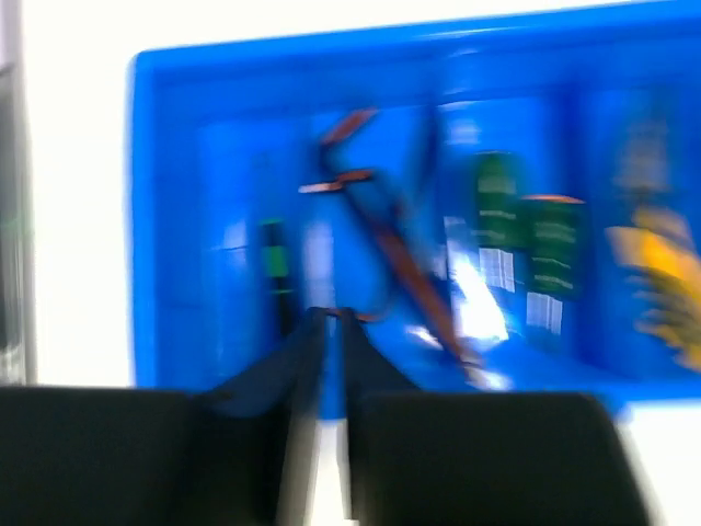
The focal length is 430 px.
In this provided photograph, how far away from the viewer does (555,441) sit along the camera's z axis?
3.2cm

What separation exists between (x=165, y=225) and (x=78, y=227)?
119mm

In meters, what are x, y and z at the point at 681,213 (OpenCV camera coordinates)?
(0.212, -0.036, 0.271)

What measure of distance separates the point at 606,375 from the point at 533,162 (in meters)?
0.142

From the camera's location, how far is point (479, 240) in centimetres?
27.8

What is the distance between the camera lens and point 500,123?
29.0 cm

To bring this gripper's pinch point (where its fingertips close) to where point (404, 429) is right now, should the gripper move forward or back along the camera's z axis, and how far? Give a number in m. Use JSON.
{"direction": "back", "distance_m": 0.108}

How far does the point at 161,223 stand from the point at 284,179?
94mm

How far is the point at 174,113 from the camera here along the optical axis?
10.31 inches

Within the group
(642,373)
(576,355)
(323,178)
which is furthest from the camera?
(323,178)

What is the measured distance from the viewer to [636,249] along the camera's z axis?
243 millimetres

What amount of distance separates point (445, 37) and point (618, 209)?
5.77 inches

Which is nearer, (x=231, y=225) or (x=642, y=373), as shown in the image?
(x=642, y=373)

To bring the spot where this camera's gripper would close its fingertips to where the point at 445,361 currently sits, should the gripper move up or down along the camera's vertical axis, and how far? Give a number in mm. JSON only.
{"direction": "down", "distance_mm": 43}

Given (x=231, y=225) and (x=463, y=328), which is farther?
(x=231, y=225)

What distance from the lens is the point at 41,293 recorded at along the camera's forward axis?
31.0 cm

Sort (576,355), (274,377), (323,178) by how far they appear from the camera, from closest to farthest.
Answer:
(274,377) → (576,355) → (323,178)

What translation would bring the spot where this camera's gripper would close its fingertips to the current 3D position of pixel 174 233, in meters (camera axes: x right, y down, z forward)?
(-0.097, -0.038, 0.103)

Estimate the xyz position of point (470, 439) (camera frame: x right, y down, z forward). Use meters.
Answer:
(0.009, 0.013, 0.032)

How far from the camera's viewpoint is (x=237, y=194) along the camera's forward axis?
301 mm

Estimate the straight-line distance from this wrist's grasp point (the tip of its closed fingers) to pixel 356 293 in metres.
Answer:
0.143

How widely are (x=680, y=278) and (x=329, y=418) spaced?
0.701 feet

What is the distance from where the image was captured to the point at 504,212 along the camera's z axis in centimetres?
26.5

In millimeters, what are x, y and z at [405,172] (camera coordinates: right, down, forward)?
(38, -66, 294)

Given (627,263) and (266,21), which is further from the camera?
(266,21)

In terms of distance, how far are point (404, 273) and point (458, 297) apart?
0.039m

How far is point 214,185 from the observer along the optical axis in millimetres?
303
